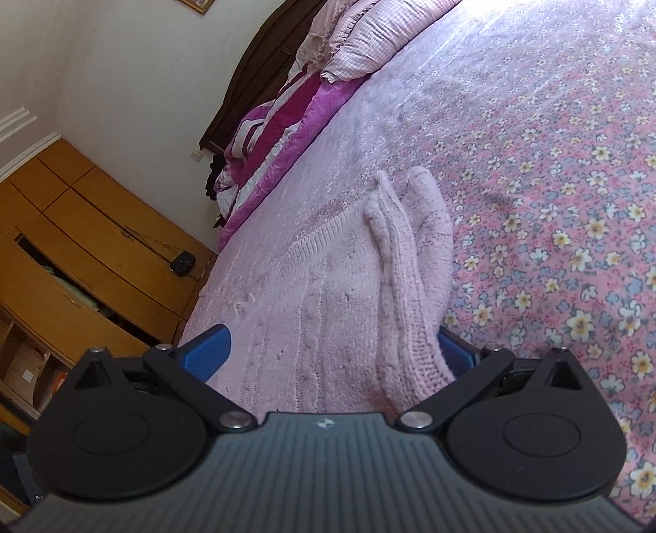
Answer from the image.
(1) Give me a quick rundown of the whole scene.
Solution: It's a bedroom seen at a tilt, with a pale pink knitted garment lying on a bed between the gripper's fingers. Pillows and a purple and white striped cloth are up by the dark headboard. A brown wardrobe with a door ajar stands against the white wall on the left.
(2) Let me know the depth of the spot at (408,396). No need to be exact.
Solution: The camera is 10 centimeters from the spot at (408,396).
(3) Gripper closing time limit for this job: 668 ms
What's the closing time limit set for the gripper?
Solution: 668 ms
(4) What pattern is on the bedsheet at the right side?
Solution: small flowers on pink
(5) how far apart the spot at (175,17) and the spot at (410,287)
No need to be exact.
Solution: Looks like 239 centimeters.
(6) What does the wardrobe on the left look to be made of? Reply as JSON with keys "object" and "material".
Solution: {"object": "wardrobe", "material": "wood"}
(7) How far apart, point to point, are the sweater at (319,310) and the spot at (498,33)? No need to be exact.
Solution: Looks like 44 centimeters.
